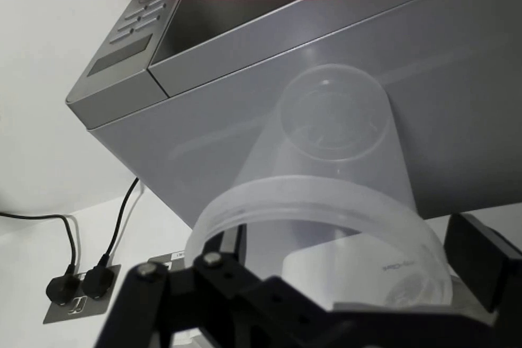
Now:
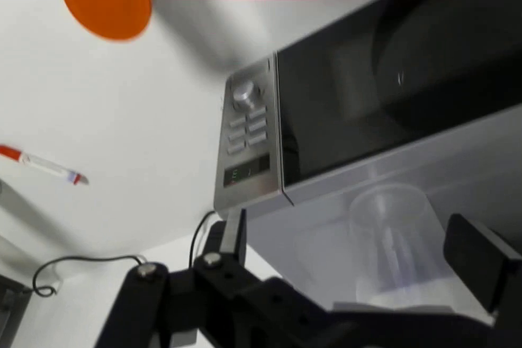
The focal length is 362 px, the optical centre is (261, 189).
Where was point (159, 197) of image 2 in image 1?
[85, 143]
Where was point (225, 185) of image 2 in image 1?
[90, 74]
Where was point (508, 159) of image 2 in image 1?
[466, 34]
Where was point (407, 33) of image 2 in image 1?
out of view
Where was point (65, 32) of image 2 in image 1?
out of view
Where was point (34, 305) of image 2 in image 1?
out of view
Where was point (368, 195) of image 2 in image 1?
[270, 88]
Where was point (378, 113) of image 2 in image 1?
out of view
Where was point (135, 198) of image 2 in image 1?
[57, 142]
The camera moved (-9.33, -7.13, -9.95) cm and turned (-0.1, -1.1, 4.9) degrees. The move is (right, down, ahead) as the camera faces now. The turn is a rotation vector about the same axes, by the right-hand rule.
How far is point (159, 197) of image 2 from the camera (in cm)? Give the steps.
Match in image 1: (85, 143)
Lens distortion: small
Without the rotation = (85, 143) rotated by (0.1, 1.1, -4.9) degrees = (90, 158)
Shift in x = 90 − 159 = -69 px
Pixels from centre = 90 − 261 = -171 px
Depth = (focal length × move right − pixels from centre × move ahead) ÷ shift = (362 × (-9.33) − (-171) × (-9.95)) ÷ (-69) = (-3377.46 − 1701.45) ÷ (-69) = -5078.91 ÷ (-69) = 73.6 cm
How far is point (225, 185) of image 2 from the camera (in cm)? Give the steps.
Match in image 1: (90, 74)
Lens distortion: small
Without the rotation = (90, 74) rotated by (0.1, 1.1, -4.9) degrees = (89, 89)
Shift in x = 89 − 225 = -136 px
Pixels from centre = 89 − 261 = -172 px
Depth = (focal length × move right − pixels from centre × move ahead) ÷ shift = (362 × (-9.33) − (-172) × (-9.95)) ÷ (-136) = (-3377.46 − 1711.4) ÷ (-136) = -5088.86 ÷ (-136) = 37.4 cm
